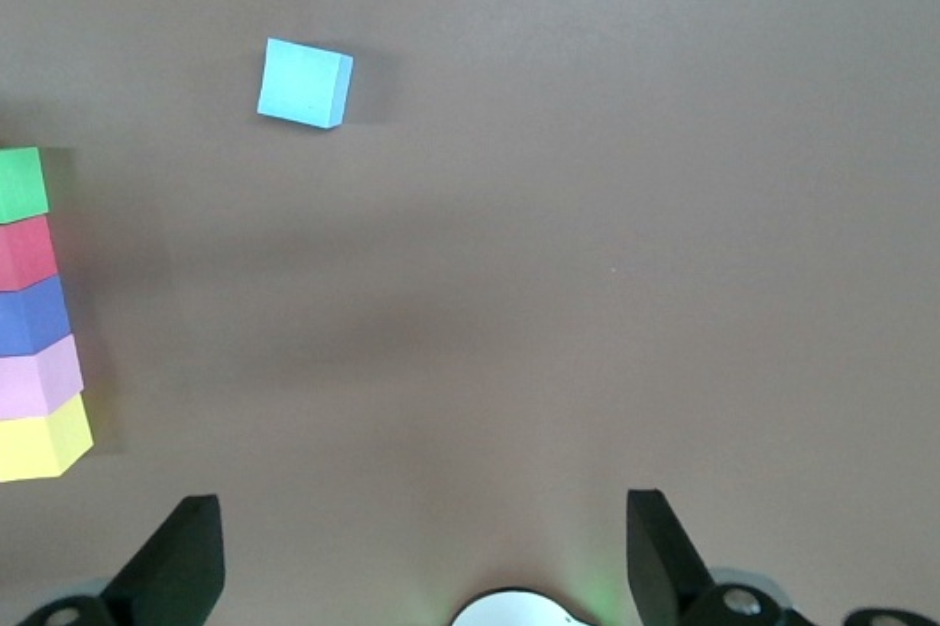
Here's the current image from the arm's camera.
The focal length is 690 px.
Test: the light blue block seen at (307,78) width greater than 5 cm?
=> Yes
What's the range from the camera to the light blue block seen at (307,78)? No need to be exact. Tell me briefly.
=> It's about 56 cm away.
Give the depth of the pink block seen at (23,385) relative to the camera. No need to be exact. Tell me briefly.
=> Looks like 62 cm.
